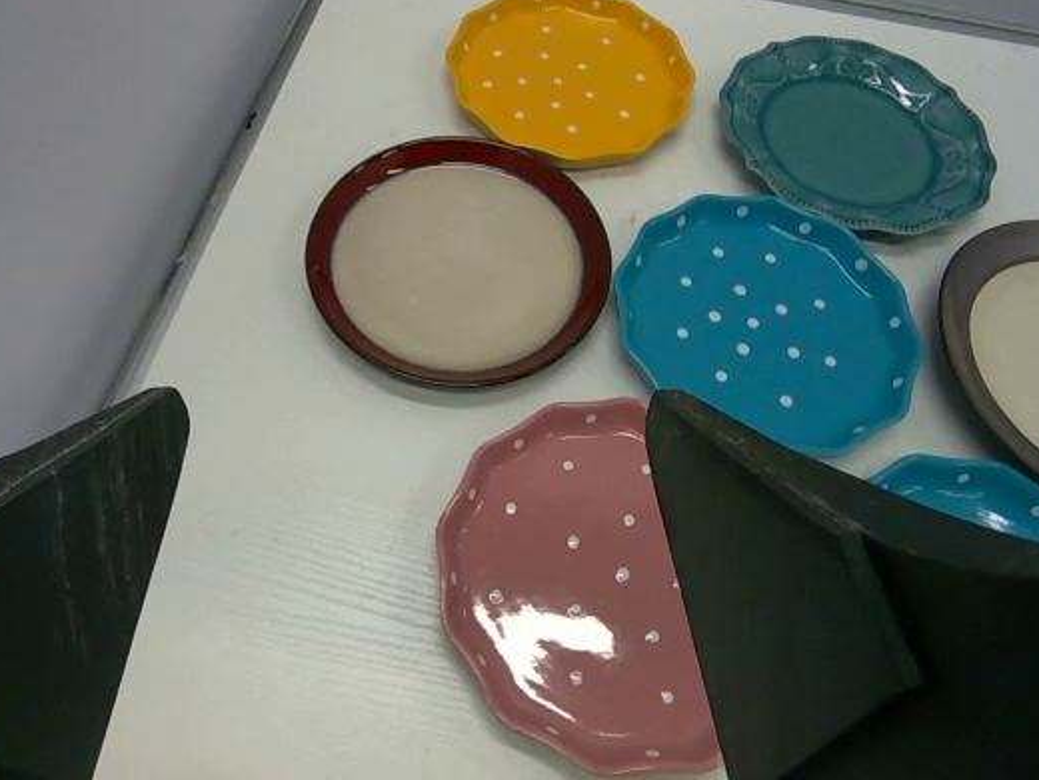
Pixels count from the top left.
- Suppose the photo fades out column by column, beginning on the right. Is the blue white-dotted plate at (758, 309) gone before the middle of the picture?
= yes
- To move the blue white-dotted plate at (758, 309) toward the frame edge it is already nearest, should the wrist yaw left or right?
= left
